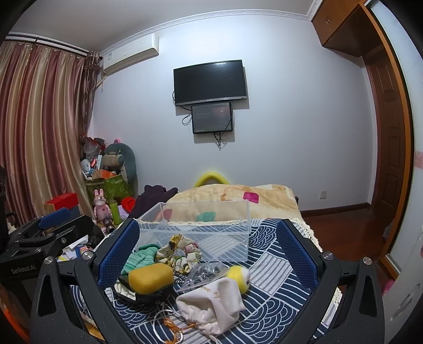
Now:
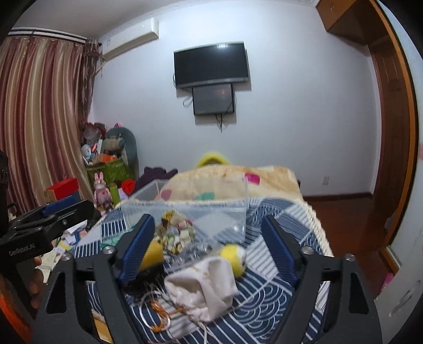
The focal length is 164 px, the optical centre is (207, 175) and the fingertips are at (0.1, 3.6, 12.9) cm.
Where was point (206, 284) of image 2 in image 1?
[217, 302]
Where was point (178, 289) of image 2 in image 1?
[189, 307]
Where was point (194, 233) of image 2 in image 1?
[200, 254]
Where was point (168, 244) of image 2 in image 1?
[175, 266]
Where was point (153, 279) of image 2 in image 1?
[165, 298]
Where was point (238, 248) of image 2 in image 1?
[243, 268]
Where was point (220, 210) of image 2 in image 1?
[224, 232]
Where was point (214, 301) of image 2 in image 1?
[224, 316]
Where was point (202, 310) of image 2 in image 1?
[213, 324]
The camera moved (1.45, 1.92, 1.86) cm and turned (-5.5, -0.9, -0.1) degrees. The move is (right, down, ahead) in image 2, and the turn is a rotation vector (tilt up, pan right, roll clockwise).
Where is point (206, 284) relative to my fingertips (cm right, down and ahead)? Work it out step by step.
In image 1: (217, 302)
Lens distortion: too large to triangulate
Depth ≈ 14.3 cm
Right of the camera ≈ -0.1 cm
Down from the camera ≈ 11.3 cm
From the fingertips = (right, down, depth) - fingertips = (-0.1, 11.3, 14.3) - (0.1, 3.6, 12.9) = (-0.2, 7.7, 1.4) cm
Is that point where the fingertips would close? no
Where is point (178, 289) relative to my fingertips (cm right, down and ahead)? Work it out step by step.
In image 1: (189, 307)
Lens distortion: too large to triangulate
Depth ≈ 16.2 cm
Right of the camera ≈ -3.5 cm
Down from the camera ≈ 13.8 cm
From the fingertips = (right, down, depth) - fingertips = (-3.5, 13.8, 16.2) - (0.1, 3.6, 12.9) = (-3.6, 10.2, 3.3) cm
Is that point where the fingertips would close? no
